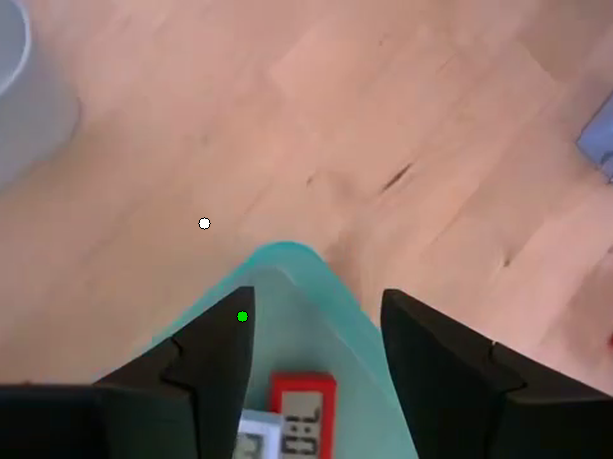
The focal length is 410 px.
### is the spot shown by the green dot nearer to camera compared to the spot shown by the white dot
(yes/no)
yes

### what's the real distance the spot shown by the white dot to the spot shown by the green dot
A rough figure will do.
Roughly 15 cm.

